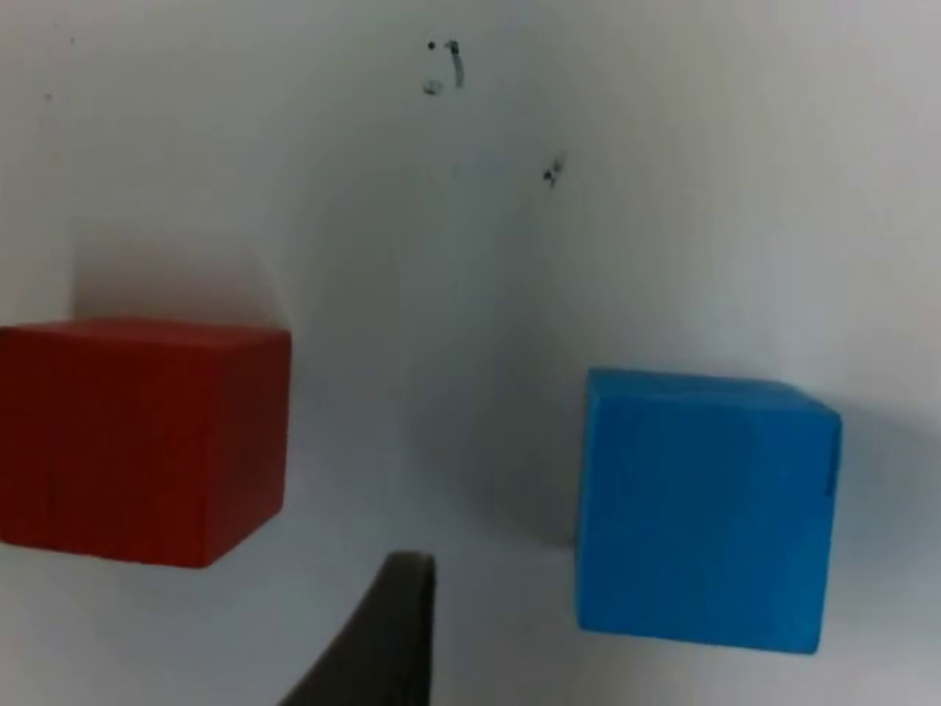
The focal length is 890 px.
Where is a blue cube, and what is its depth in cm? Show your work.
Pixel: (706, 508)
Opposite edges: (580, 500), (832, 521)
Apparent size = √((832 − 580)² + (521 − 500)²) = 253 px
True size ≈ 4.9 cm
Distance = focal length × true size ÷ apparent size = 890 × 4.9 ÷ 253 = 17.2 cm
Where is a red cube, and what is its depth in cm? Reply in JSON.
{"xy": [140, 443], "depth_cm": 19.4}
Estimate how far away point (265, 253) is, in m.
0.239
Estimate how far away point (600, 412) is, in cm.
18.3
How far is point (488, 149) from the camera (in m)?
0.230
